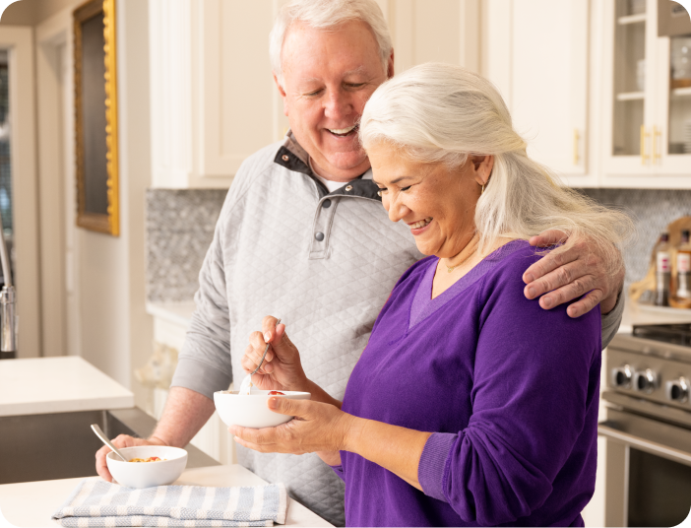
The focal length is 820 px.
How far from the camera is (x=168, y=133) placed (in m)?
3.41

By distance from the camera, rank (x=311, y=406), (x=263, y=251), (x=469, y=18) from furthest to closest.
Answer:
1. (x=469, y=18)
2. (x=263, y=251)
3. (x=311, y=406)

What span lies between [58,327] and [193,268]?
6.49ft

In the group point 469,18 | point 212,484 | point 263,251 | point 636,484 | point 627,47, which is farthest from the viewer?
point 469,18

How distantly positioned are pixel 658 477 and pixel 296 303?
1.46 meters

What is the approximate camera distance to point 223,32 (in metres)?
3.18

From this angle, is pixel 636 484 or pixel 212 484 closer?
pixel 212 484

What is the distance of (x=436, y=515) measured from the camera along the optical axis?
3.49 feet

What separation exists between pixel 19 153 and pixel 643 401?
4.13m

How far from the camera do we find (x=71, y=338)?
5.11 m

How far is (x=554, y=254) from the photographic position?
1033 mm

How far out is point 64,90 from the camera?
5.13 m

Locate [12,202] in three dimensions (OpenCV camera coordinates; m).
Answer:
(-2.12, -0.39, 5.21)

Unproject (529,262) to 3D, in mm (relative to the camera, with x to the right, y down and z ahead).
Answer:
(229, -2, 1022)

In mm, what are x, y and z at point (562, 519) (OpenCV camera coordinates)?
(283, 334, 1068)

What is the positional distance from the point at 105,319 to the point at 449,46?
2.13 meters

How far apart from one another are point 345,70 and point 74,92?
3.35 m

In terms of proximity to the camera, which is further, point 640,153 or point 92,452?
point 640,153

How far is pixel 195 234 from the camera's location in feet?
12.1

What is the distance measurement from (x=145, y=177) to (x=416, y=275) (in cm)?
255

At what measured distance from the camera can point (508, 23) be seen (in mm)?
3381

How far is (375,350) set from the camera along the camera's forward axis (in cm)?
122

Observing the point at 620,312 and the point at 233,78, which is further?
the point at 233,78
